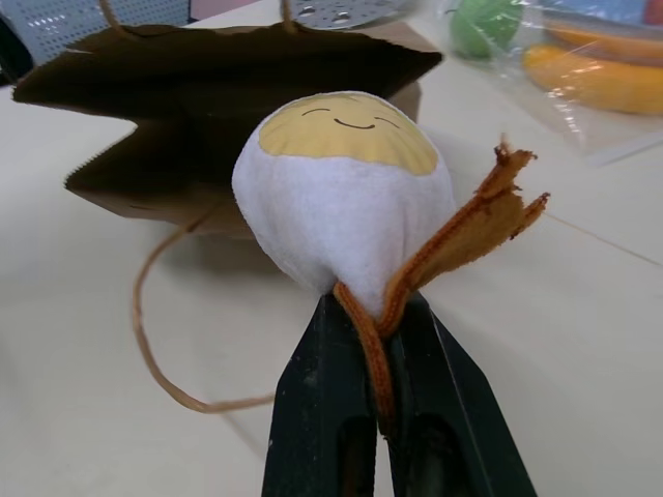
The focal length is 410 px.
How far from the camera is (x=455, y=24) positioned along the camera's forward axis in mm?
443

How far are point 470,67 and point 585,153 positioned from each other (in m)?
0.172

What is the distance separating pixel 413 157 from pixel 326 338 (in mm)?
54

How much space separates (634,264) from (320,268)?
274 mm

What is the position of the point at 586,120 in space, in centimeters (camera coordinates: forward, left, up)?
(36.1, -23.4, 11.4)

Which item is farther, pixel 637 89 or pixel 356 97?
pixel 637 89

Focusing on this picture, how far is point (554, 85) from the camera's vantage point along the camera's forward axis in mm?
389

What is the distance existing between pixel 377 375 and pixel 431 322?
0.043ft

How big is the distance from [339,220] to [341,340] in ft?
0.084

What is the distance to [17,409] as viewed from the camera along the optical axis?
0.704 feet

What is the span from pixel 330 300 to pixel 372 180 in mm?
28

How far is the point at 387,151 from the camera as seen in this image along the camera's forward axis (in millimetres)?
96

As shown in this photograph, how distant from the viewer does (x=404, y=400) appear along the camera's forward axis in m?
0.061

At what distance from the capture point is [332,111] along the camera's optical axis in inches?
4.42

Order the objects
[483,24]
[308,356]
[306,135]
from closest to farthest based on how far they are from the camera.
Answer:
[308,356], [306,135], [483,24]

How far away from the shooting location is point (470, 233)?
0.073m

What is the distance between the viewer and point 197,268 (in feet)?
0.878

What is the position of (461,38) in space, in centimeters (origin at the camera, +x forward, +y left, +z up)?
(44.6, -15.0, 23.1)

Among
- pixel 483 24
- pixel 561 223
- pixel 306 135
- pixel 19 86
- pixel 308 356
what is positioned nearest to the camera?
pixel 308 356

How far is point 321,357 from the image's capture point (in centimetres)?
6.4

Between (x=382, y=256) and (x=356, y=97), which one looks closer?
(x=382, y=256)

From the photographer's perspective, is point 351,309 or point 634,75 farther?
point 634,75

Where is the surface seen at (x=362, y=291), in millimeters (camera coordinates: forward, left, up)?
(73, -6, -8)
